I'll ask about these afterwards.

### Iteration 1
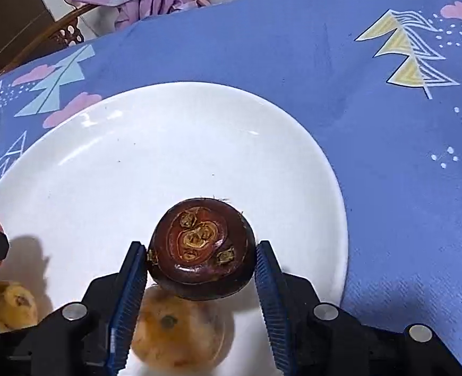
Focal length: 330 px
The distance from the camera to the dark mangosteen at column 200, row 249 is 4.4 in.

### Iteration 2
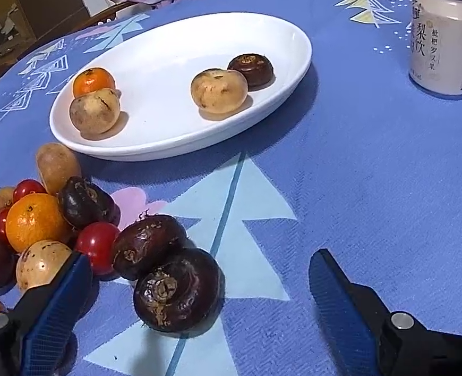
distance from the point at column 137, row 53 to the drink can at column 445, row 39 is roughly 13.3 in
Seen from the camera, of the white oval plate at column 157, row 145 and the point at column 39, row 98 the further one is the point at column 39, row 98.
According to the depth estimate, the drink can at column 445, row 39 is 7.8 in from the camera.
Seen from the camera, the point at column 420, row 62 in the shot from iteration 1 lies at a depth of 9.4 in.
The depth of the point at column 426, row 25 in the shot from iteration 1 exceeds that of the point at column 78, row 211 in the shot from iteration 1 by 1.6 in.
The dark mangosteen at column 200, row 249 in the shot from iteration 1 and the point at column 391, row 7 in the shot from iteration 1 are 13.8 in apart.
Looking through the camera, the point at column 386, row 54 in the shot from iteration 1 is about 9.9 in away.
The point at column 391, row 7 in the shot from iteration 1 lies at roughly 11.8 in from the camera.
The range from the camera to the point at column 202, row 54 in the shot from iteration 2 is 14.0 in.
